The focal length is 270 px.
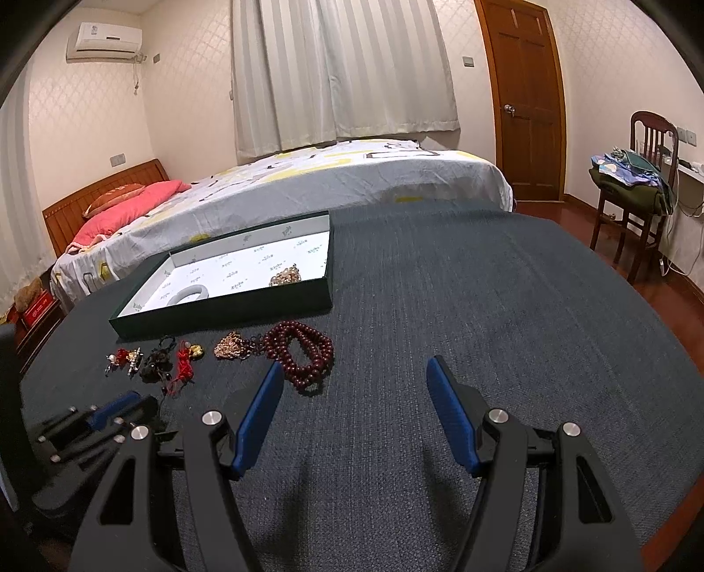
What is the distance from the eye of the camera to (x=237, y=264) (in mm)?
394

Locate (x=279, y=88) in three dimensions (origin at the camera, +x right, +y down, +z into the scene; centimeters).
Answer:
(-54.9, -149.6, 145.9)

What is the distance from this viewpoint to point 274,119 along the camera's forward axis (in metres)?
1.628

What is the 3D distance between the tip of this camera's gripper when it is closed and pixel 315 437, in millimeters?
67

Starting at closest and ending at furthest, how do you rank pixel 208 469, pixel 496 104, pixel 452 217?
pixel 208 469 < pixel 452 217 < pixel 496 104

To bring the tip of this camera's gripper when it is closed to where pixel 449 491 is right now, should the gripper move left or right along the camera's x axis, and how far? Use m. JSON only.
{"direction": "right", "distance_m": 0.051}

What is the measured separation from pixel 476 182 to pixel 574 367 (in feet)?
1.844

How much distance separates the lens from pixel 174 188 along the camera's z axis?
1395 mm

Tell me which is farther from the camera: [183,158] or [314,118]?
[183,158]

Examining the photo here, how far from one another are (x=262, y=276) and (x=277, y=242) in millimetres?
110

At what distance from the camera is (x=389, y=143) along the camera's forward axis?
4.660ft

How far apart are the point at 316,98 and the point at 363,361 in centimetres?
197.6

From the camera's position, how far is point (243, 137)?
1.683 metres

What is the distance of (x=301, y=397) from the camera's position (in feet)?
0.605

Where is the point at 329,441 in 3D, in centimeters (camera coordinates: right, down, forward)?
(-1.6, 9.2, 15.3)

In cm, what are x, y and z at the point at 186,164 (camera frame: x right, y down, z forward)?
(-148.3, -115.4, 181.7)

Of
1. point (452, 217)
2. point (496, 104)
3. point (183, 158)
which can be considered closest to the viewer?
point (452, 217)

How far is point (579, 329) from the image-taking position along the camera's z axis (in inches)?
7.14

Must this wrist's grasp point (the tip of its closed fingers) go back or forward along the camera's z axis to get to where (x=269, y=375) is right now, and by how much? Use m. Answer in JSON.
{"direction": "back", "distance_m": 0.031}

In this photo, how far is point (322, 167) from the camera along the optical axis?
0.634 meters

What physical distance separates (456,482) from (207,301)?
0.882ft

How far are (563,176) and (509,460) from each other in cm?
288.2

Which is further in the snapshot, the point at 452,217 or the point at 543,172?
the point at 543,172

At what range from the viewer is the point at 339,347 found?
221 millimetres

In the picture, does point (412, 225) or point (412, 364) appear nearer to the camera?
point (412, 364)

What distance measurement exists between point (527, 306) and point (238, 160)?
224.9 centimetres

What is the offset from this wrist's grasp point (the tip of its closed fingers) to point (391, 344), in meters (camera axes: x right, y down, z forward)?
(0.028, 0.002, 0.086)
